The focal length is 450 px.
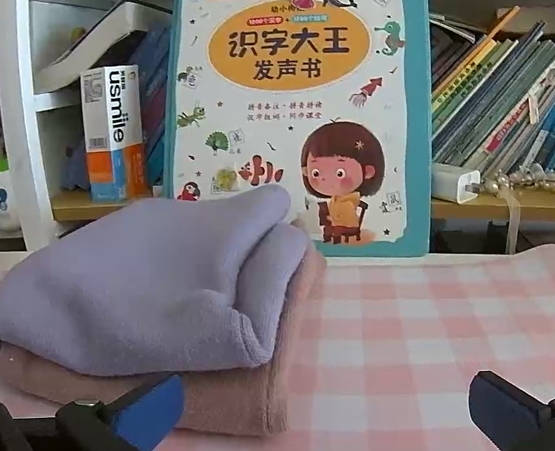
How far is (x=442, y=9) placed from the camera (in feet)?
1.558

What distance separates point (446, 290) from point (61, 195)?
1.430 feet

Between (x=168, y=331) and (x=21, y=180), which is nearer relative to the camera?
(x=168, y=331)

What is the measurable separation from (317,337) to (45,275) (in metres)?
0.164

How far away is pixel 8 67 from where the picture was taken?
1.315 ft

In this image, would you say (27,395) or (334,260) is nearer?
(27,395)

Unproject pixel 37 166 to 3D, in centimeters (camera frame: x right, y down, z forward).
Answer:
(-26.4, -6.9, 44.1)

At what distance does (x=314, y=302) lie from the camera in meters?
0.310

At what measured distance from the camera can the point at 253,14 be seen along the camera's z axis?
1.276 feet

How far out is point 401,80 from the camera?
36.9 centimetres

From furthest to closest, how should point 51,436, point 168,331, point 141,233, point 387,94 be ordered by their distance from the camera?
point 387,94 > point 141,233 > point 168,331 > point 51,436

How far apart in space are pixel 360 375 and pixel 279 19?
315mm

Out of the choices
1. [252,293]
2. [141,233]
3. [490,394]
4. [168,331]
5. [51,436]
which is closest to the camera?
[51,436]

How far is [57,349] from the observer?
7.86 inches

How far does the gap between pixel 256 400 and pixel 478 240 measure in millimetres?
296

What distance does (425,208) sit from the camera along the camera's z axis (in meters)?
0.370

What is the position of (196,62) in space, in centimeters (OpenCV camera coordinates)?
(-7.8, -15.3, 40.1)

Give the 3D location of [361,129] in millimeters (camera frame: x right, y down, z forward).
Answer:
(71, -83, 377)

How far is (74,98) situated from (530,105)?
512mm

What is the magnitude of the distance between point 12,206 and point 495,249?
0.576 metres

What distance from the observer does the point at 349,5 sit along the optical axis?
0.373 metres

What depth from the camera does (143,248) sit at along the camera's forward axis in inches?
10.79

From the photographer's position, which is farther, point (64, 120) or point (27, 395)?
point (64, 120)
